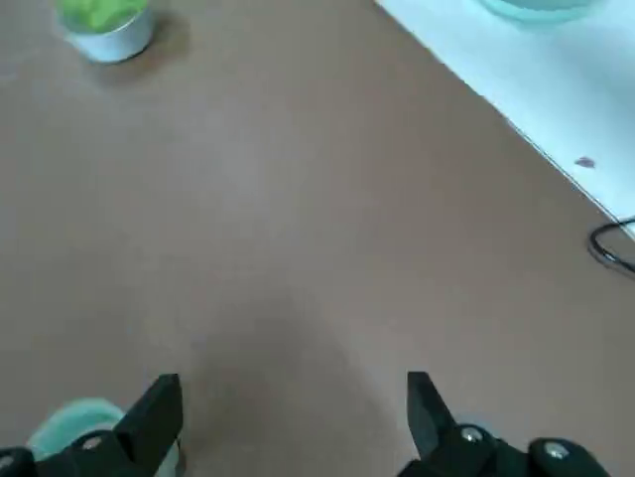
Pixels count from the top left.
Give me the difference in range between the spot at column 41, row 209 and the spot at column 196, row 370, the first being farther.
8.7 centimetres
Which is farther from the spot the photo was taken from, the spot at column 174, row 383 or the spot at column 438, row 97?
the spot at column 438, row 97
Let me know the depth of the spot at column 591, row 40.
45.3 centimetres
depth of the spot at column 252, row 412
31.1 centimetres
